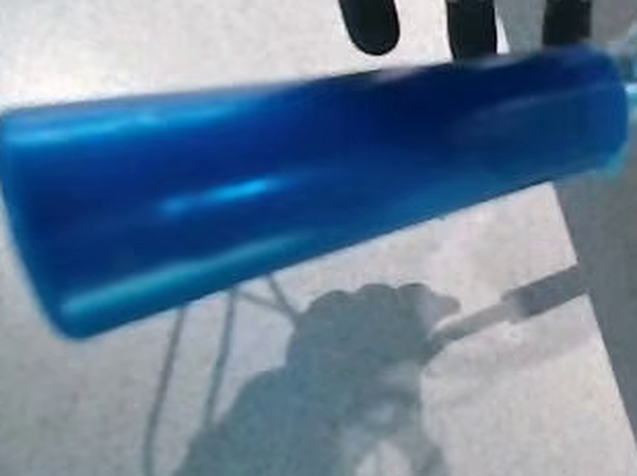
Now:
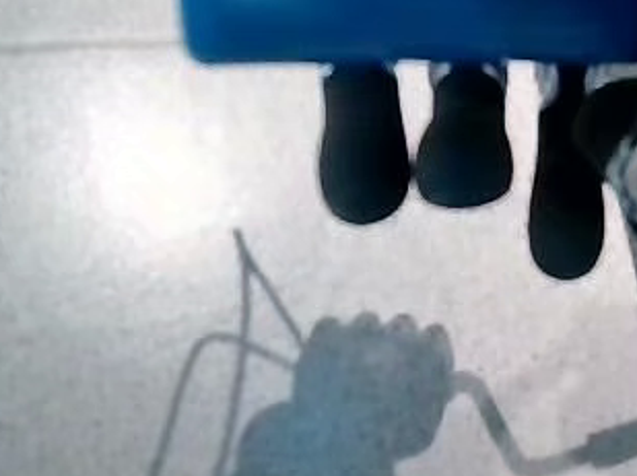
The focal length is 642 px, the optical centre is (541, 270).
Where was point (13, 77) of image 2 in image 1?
out of view
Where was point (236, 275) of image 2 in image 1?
hidden
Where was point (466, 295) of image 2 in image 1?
hidden
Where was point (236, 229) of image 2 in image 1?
hidden
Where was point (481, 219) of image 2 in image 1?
hidden
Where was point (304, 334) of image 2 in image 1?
hidden
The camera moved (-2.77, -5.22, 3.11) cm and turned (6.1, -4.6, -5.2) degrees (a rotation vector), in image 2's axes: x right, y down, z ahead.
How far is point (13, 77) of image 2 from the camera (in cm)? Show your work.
Same point in image 1: out of view, so can't triangulate
Depth by eye ~ 32.8 cm
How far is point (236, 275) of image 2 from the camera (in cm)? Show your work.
Same point in image 1: hidden, so can't triangulate
Depth by eye ~ 36.1 cm
